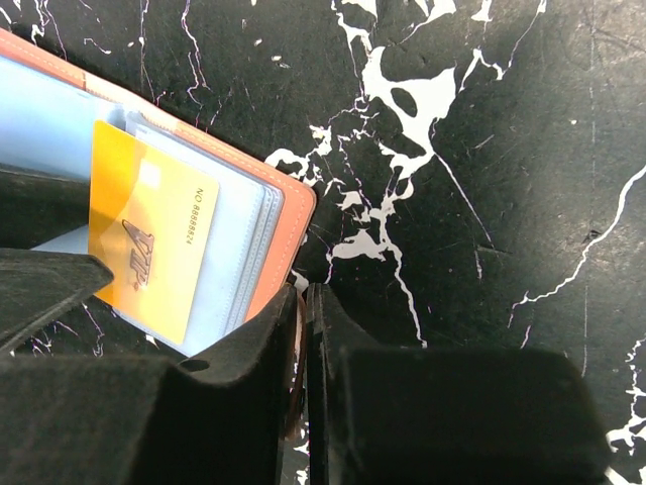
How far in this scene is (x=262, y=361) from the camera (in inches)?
3.01

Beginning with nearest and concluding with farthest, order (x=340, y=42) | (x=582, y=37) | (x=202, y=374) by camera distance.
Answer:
(x=202, y=374), (x=582, y=37), (x=340, y=42)

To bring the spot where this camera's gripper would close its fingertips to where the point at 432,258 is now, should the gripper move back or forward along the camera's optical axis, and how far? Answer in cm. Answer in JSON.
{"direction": "back", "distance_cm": 1.9}

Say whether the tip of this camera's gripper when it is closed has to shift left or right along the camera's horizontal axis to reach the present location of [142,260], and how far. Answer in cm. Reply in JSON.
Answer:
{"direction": "left", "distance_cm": 6.7}

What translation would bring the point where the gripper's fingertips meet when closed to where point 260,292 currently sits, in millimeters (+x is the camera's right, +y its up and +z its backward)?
(-16, -1, -5)

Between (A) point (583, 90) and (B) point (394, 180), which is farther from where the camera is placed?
(B) point (394, 180)

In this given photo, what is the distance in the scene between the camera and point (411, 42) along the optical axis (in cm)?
10.8

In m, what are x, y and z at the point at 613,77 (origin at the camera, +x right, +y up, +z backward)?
(0.070, 0.041, -0.095)

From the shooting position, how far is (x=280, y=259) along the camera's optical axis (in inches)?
5.78

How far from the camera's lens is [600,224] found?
108 mm

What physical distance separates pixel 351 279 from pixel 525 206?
0.062m

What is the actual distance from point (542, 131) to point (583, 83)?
14 mm

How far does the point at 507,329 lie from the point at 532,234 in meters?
0.034

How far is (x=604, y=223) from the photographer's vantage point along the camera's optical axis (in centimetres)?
10.8

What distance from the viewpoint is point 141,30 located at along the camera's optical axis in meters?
0.138

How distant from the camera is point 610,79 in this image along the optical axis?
95 millimetres

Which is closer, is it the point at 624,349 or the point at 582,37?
the point at 582,37

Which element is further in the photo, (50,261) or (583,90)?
(50,261)

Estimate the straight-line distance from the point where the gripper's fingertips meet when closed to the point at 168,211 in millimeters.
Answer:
59

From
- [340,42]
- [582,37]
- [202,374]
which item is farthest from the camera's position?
[340,42]

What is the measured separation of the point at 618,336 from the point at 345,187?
0.310 feet

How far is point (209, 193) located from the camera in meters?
0.141

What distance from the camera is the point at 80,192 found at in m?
0.160

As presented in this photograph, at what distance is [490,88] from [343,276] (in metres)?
0.076

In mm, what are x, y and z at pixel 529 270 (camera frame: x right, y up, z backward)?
(62, -7, -120)

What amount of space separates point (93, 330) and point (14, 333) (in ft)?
0.332

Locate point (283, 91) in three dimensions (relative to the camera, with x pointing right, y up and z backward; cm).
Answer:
(-1.3, 5.0, -12.7)
